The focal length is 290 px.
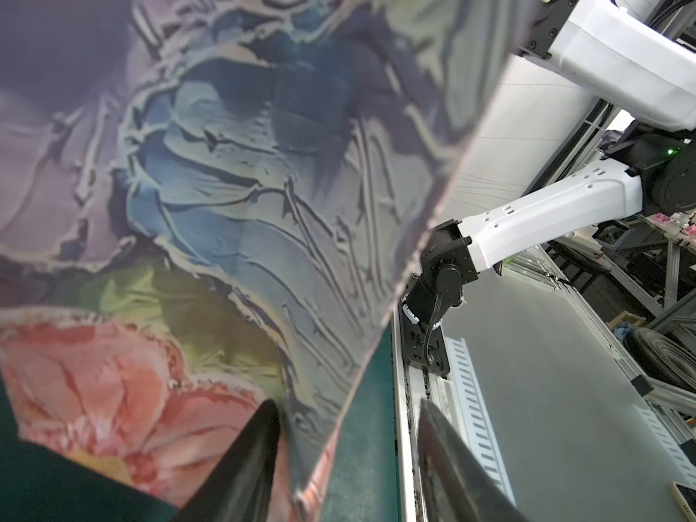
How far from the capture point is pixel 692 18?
472 mm

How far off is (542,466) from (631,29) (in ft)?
1.48

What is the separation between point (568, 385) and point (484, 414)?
224mm

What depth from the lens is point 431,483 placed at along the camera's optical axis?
66 mm

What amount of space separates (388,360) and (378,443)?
106mm

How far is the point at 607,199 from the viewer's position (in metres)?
0.35

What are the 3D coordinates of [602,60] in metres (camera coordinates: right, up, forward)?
(0.250, 0.185, 0.281)

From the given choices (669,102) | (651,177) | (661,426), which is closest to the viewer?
(669,102)

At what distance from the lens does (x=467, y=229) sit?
40.6 cm

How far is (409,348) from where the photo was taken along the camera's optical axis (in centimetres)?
42.0

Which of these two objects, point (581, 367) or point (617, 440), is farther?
point (581, 367)

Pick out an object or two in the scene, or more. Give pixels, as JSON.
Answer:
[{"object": "bag", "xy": [206, 181]}]

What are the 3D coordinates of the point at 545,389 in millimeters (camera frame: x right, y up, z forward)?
(314, -191, 472)

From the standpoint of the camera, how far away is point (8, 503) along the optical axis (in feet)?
0.64

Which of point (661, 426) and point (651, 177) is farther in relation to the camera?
point (661, 426)

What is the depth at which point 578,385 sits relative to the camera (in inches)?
20.13

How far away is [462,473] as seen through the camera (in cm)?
5.8

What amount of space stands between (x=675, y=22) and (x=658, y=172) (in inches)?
14.37
